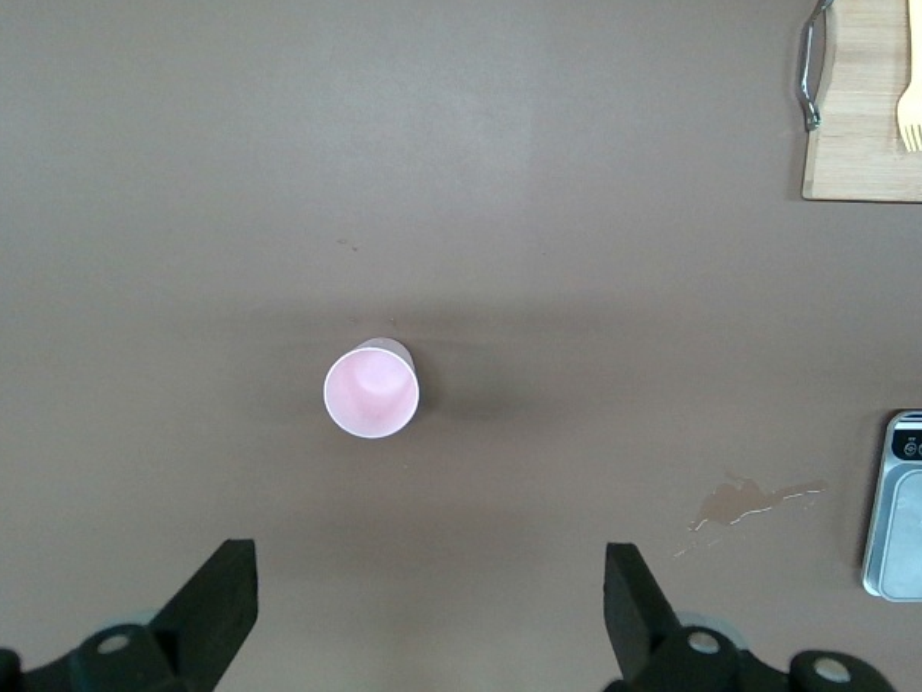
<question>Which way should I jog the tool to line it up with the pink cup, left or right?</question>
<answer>Left</answer>
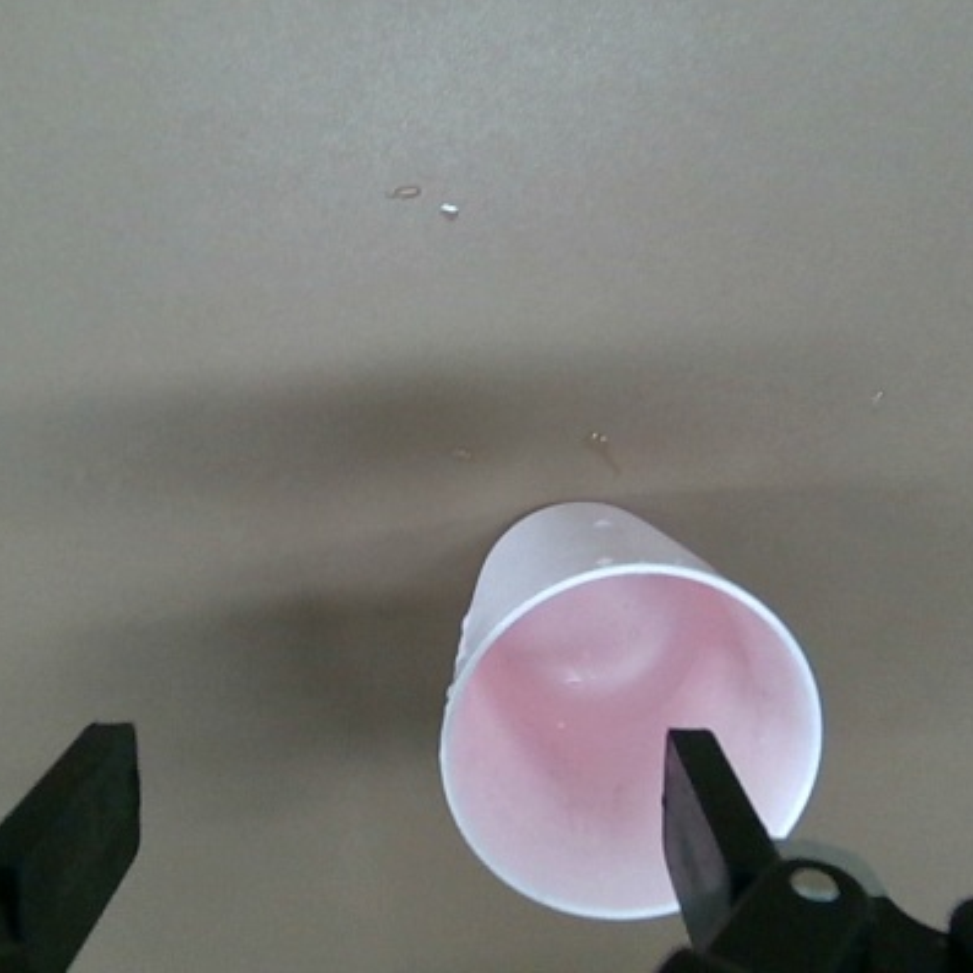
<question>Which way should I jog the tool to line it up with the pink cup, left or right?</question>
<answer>Right</answer>
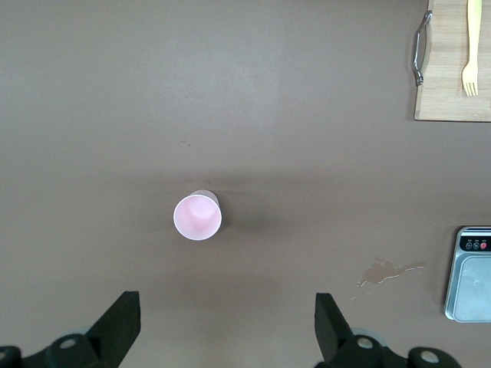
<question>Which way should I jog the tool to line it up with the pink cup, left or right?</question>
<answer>Left</answer>
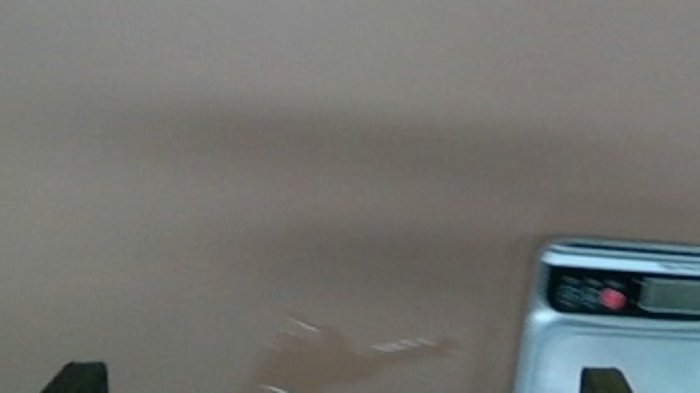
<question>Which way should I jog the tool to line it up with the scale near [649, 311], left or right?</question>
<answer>Right</answer>
